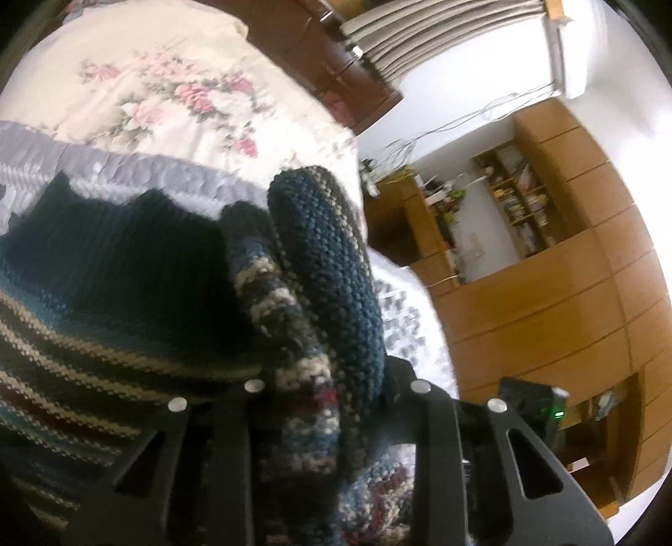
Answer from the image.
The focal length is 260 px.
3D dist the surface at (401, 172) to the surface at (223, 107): 6.4 feet
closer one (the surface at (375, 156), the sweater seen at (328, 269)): the sweater seen at (328, 269)
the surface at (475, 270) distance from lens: 7.3 feet
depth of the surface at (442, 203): 7.9 feet
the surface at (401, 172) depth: 7.4 feet
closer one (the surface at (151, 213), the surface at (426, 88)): the surface at (151, 213)
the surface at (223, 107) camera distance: 2.0 feet
